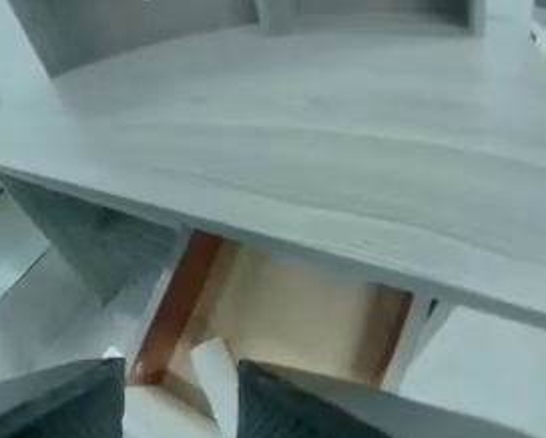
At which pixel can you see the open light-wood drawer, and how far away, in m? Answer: [314, 312], 0.243 m
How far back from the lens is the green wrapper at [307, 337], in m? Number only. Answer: no green wrapper in view
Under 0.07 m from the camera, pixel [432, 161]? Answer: nope
